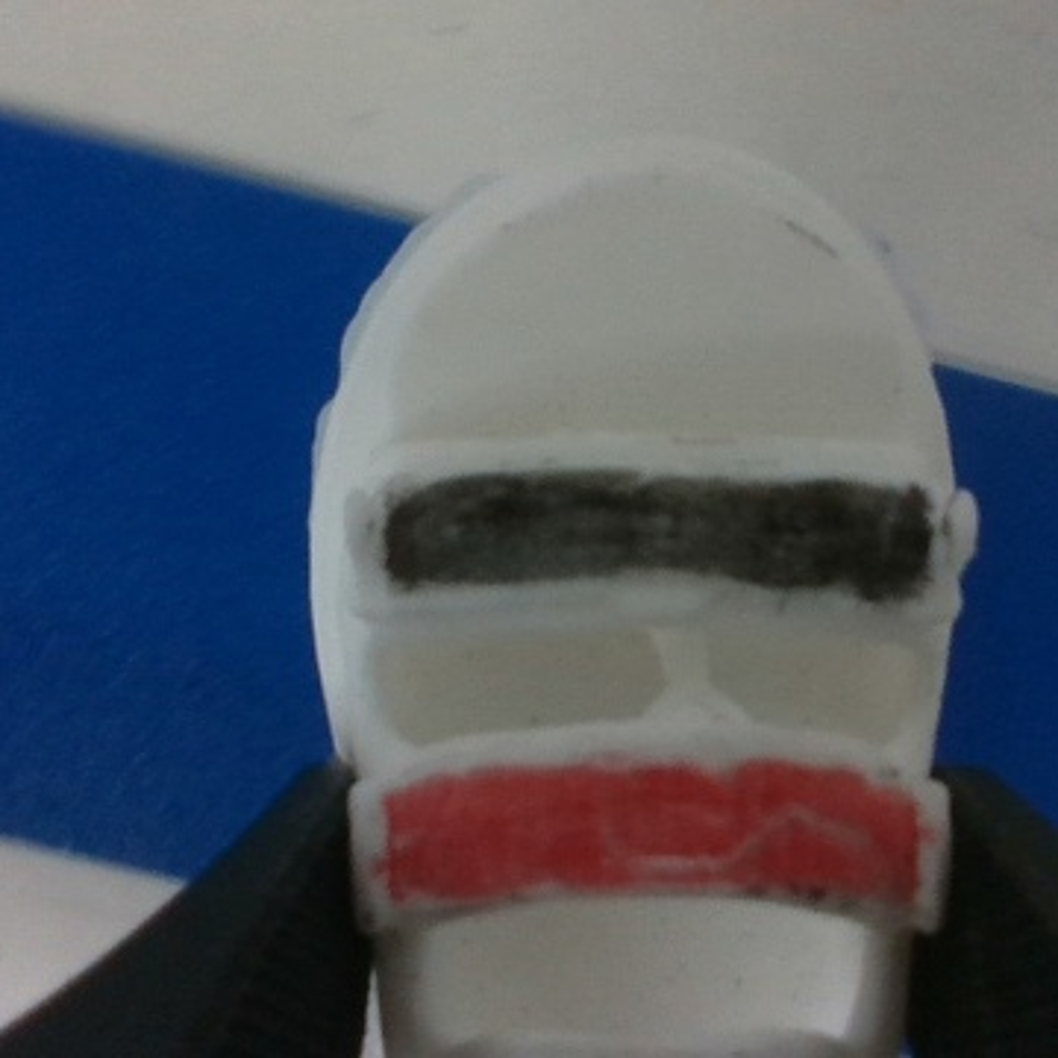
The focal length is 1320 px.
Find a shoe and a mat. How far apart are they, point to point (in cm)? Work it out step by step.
Shoe: at (630, 589), depth ≈ 9.5 cm
Mat: at (60, 504), depth ≈ 17.6 cm
Gap across the image ≈ 7.0 cm
Depth gap = 17.6 - 9.5 = 8.1 cm
Total distance = sqrt(gap across the image^2 + depth gap^2) = sqrt(7.0^2 + 8.1^2) = 10.7 cm
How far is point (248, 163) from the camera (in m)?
0.170
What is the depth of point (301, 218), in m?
0.172
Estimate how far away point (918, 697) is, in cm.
17.1
